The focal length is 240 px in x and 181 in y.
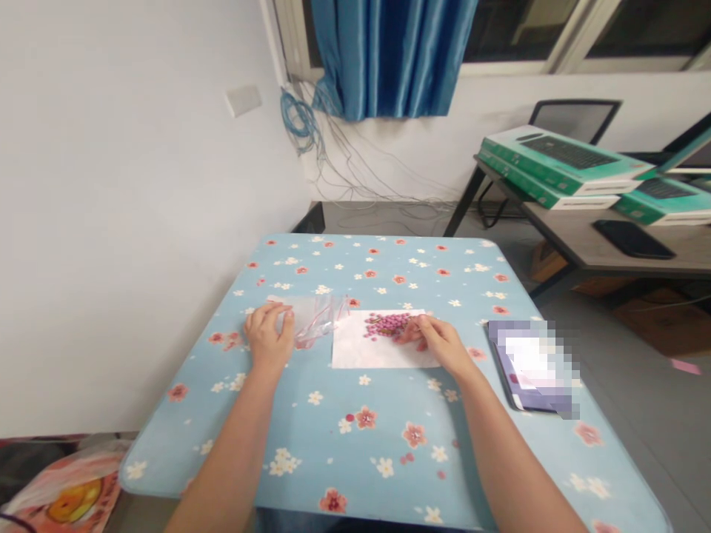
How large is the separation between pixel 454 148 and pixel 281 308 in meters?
2.007

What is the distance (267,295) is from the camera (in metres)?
0.477

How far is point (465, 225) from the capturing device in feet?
6.394

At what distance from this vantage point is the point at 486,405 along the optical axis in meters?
0.284

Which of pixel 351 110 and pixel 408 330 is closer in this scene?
pixel 408 330

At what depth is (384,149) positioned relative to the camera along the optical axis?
5.751ft

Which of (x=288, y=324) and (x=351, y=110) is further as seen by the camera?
(x=351, y=110)

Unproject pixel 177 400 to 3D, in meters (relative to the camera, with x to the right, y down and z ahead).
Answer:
(-0.253, 0.253, 0.325)

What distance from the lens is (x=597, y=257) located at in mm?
468

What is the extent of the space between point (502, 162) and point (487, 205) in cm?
123.0

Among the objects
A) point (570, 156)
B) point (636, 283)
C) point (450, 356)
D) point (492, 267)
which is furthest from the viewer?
point (636, 283)

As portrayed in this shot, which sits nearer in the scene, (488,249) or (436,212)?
(488,249)

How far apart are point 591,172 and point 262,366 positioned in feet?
2.880

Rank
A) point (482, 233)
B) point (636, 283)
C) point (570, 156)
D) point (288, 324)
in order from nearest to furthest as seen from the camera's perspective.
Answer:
point (288, 324)
point (570, 156)
point (636, 283)
point (482, 233)

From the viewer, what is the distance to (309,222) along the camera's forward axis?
1315 mm

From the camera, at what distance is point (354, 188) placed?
6.607 feet

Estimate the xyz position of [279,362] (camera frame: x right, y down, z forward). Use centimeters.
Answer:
(-10.8, 18.2, 32.9)

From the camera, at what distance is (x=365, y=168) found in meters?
1.868

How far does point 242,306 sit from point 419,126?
6.101ft

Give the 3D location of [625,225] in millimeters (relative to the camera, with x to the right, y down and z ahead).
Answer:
(596, -121, 548)

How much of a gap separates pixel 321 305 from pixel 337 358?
121 millimetres

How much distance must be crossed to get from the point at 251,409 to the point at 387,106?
1915mm

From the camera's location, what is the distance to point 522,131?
0.830 meters
